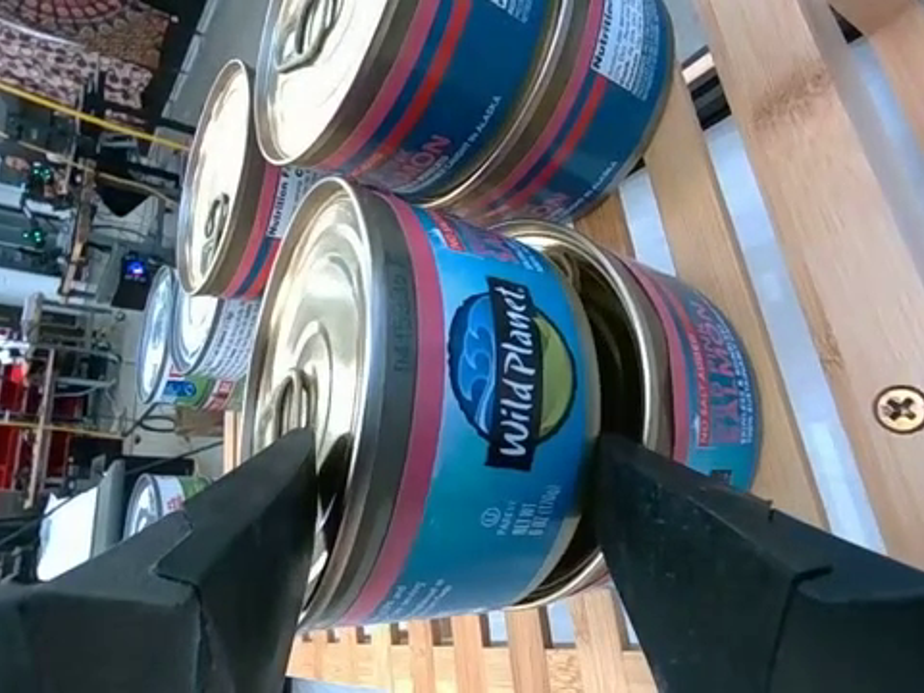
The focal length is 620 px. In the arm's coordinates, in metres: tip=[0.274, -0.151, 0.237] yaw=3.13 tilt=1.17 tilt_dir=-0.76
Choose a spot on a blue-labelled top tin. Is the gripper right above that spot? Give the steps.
Blue-labelled top tin: pixel (428, 403)
Spot straight below the gripper: (457, 454)
Offset right in the image ≈ 0.015 m, ignoring height (the point only appears left of the landing spot because of the viewpoint)
Offset up in the image ≈ 0.004 m
Image right, in the arm's axes = (cos(yaw), sin(yaw)) = (cos(3.13), sin(3.13)) = (-1.000, 0.012)
Image up, in the arm's axes = (-sin(yaw), cos(yaw)) = (-0.012, -1.000)
Move = offset right * image right + offset up * image up = 0.015 * (-1.000, 0.012) + 0.004 * (-0.012, -1.000) = (-0.015, -0.004) m
Target = tip + move = (0.274, -0.151) + (-0.015, -0.004) = (0.259, -0.155) m
Length of the move = sqrt((-0.015)^2 + (-0.004)^2) = 0.016 m
Lined up (within 0.02 m)? 0.016 < 0.02, so yes
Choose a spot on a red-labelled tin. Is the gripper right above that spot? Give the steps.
Red-labelled tin: pixel (697, 376)
Spot straight below the gripper: (457, 454)
Offset right in the image ≈ 0.015 m
Offset up in the image ≈ 0.017 m
Image right, in the arm's axes = (cos(yaw), sin(yaw)) = (cos(3.13), sin(3.13)) = (-1.000, 0.012)
Image up, in the arm's axes = (-sin(yaw), cos(yaw)) = (-0.012, -1.000)
Move = offset right * image right + offset up * image up = 0.015 * (-1.000, 0.012) + 0.017 * (-0.012, -1.000) = (-0.015, -0.017) m
Target = tip + move = (0.274, -0.151) + (-0.015, -0.017) = (0.259, -0.168) m
Length of the move = sqrt((-0.015)^2 + (-0.017)^2) = 0.023 m
Lined up (within 0.02 m)? 0.023 >= 0.02, so no
